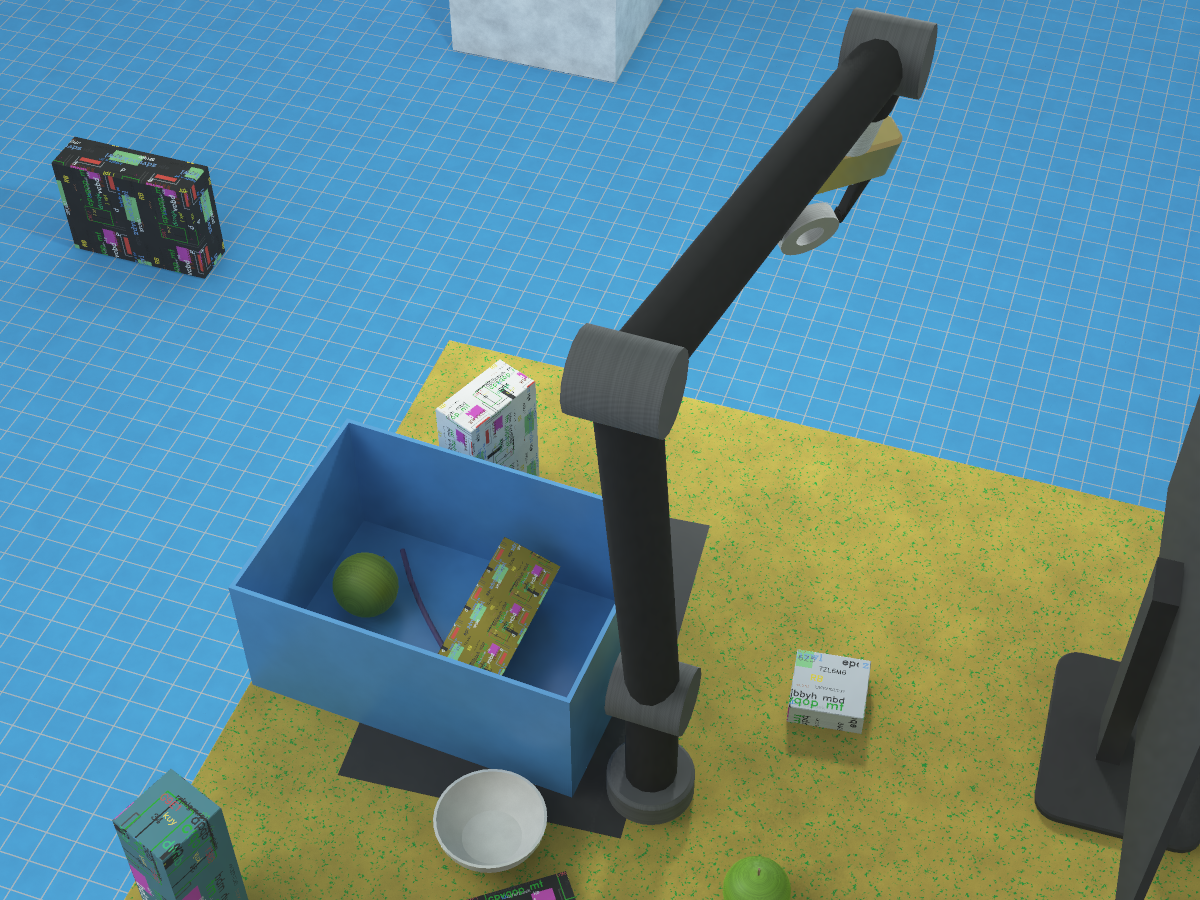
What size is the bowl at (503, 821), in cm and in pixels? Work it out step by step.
Actual span ≈ 11.4 cm
Edge pixels: (433, 821), (546, 821)
Apparent span = 546 − 433 = 113 px
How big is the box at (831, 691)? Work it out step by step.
Actual span ≈ 7.9 cm
Edge pixels: (792, 685), (866, 697)
Apparent span = √((866 − 792)² + (697 − 685)²) = 75 px
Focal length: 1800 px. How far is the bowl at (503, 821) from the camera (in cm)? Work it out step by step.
Distance = focal length × actual span / apparent span = 1800 × 11.4 / 113 = 181.6 cm
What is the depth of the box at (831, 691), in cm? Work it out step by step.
Distance = focal length × actual span / apparent span = 1800 × 7.9 / 75 = 189.6 cm
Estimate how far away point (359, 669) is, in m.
1.856
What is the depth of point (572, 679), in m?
1.967
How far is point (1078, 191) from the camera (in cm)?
380.0
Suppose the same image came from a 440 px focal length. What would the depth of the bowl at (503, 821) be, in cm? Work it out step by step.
Distance = focal length × actual span / apparent span = 440 × 11.4 / 113 = 44.4 cm
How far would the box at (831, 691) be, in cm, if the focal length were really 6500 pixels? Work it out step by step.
Distance = focal length × actual span / apparent span = 6500 × 7.9 / 75 = 684.7 cm
